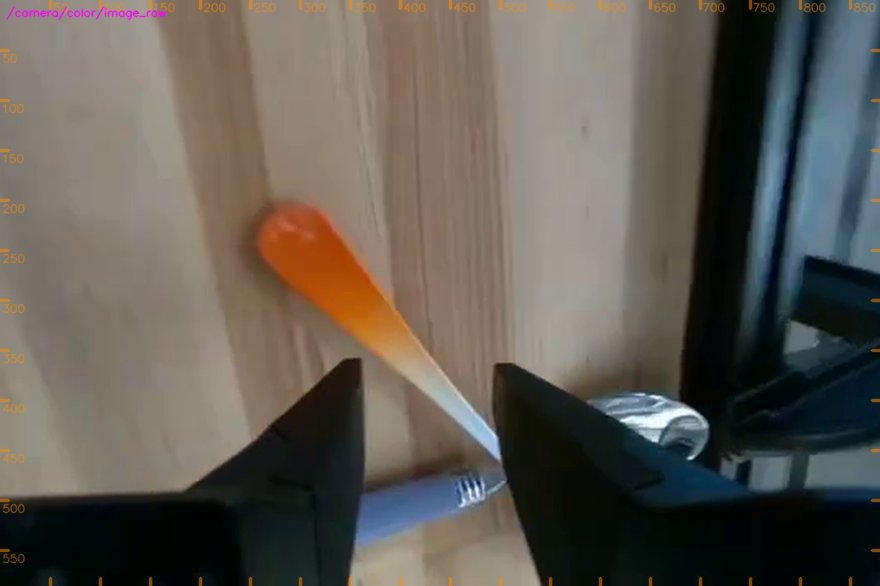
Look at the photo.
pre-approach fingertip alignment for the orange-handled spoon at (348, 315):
0.021m left, then 0.002m up
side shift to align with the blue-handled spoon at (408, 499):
0.006m left
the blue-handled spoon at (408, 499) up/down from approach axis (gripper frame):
0.057m down
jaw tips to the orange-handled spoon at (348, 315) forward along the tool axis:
0.028m
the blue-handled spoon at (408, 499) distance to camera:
0.157m
